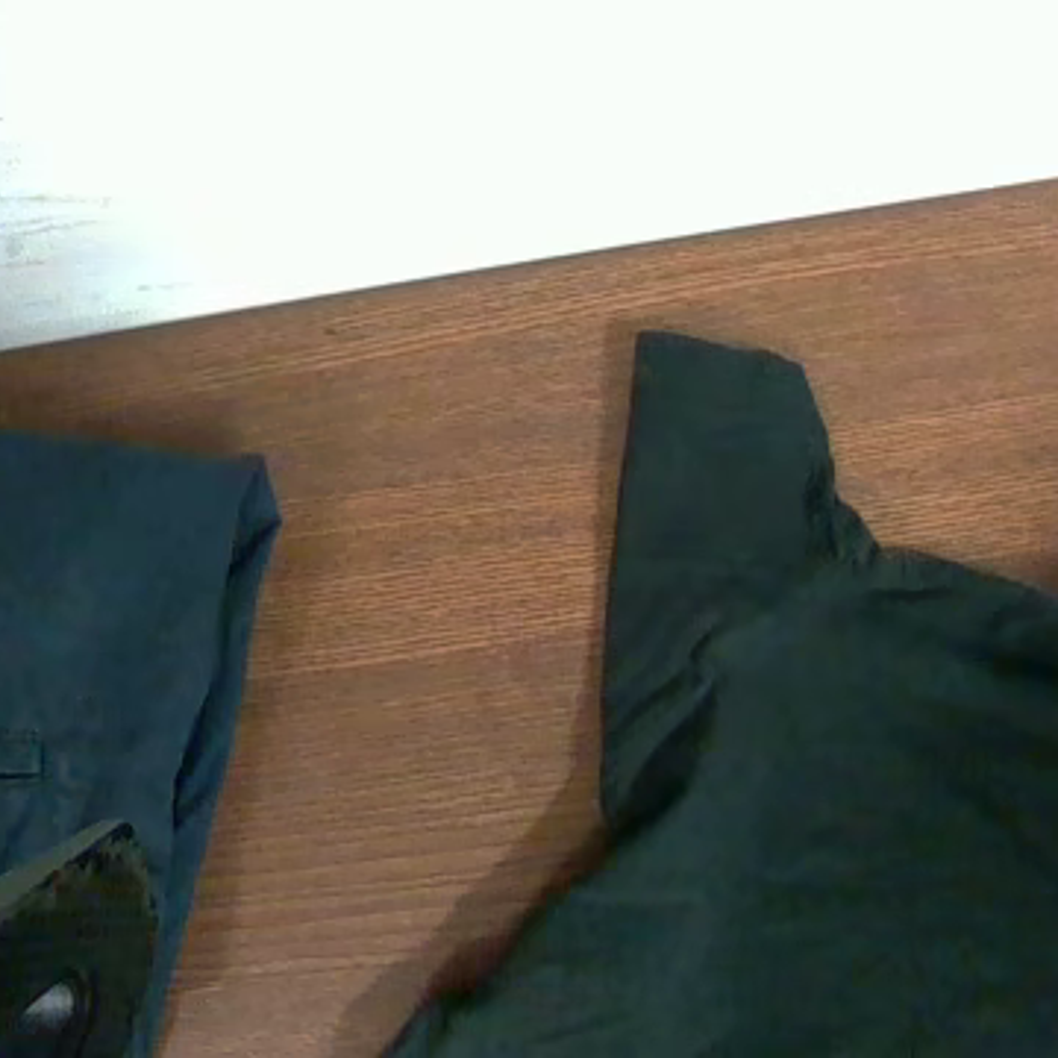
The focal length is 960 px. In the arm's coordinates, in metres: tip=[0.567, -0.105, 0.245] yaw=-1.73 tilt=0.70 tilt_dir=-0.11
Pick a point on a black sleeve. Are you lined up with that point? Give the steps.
Black sleeve: pixel (730, 515)
Spot straight below the gripper: (641, 793)
Gap right in the image ≈ 0.032 m
Gap up in the image ≈ 0.101 m
Image right, in the arm's axes = (cos(yaw), sin(yaw)) = (cos(-1.73), sin(-1.73)) = (-0.159, -0.987)
Image up, in the arm's axes = (-sin(yaw), cos(yaw)) = (0.987, -0.159)
Move = gap right * image right + gap up * image up = 0.032 * (-0.159, -0.987) + 0.101 * (0.987, -0.159) = (0.095, -0.048) m
Goal = tip + move = (0.567, -0.105) + (0.095, -0.048) = (0.662, -0.153) m
Length of the move = sqrt(0.095^2 + (-0.048)^2) = 0.106 m
Lined up (within 0.02 m)? 0.106 >= 0.02, so no
